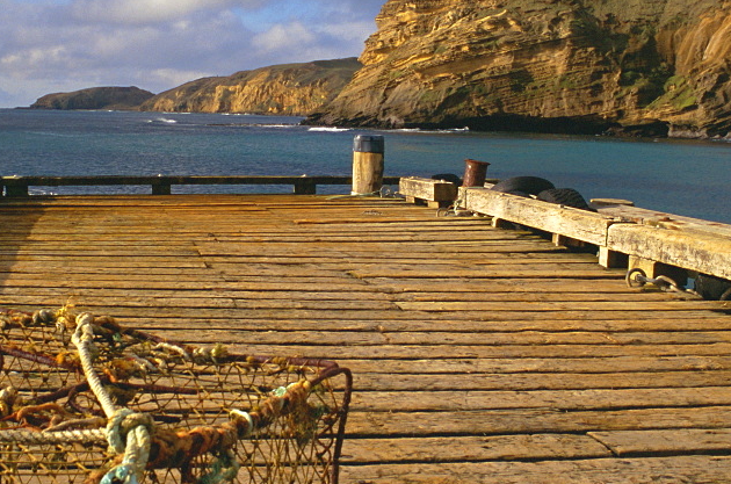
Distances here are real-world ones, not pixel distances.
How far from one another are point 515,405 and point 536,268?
10.8ft

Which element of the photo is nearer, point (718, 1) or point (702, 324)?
point (702, 324)

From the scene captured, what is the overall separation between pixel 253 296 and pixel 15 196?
274 inches

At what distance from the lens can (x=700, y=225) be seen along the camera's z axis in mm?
7745

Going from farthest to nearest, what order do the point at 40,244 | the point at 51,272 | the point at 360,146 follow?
the point at 360,146 → the point at 40,244 → the point at 51,272

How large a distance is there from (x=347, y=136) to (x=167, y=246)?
72.2 metres

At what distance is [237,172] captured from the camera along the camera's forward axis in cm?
3987

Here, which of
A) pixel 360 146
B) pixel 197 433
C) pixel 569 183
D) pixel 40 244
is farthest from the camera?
pixel 569 183

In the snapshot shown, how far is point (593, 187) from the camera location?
35959 millimetres

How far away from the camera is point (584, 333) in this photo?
487 centimetres

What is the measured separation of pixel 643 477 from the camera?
2966 millimetres

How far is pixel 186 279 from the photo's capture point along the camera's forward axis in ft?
19.1

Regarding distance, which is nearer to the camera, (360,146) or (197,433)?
(197,433)

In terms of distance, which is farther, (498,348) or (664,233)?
(664,233)

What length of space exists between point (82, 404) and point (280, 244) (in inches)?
186

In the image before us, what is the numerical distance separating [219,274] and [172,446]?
15.5 feet

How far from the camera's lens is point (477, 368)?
4105 millimetres

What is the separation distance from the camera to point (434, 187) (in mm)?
10278

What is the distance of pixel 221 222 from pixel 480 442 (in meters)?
6.28

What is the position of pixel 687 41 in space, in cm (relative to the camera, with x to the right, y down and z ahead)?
(3131, -1968, 7376)

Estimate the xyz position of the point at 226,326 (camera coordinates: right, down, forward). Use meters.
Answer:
(-0.86, 0.52, 4.56)

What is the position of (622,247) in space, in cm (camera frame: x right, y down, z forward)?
(220, 4, 655)

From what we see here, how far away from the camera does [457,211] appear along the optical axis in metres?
9.78
